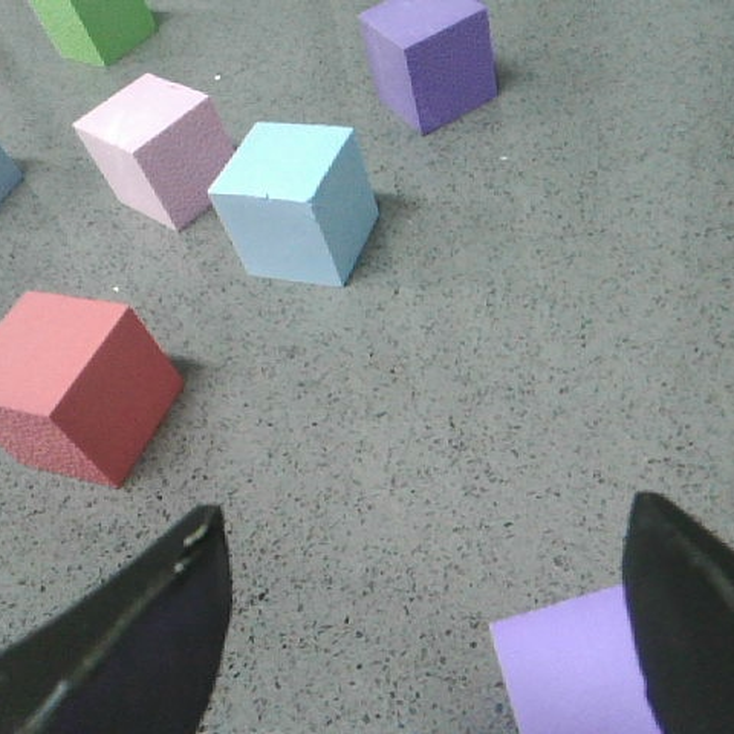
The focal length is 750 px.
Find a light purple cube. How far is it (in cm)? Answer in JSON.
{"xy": [430, 46], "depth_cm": 44.7}
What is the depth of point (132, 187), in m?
0.459
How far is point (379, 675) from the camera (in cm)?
28.0
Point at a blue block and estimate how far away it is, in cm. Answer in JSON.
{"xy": [294, 202], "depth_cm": 36.7}
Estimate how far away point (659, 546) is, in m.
0.100
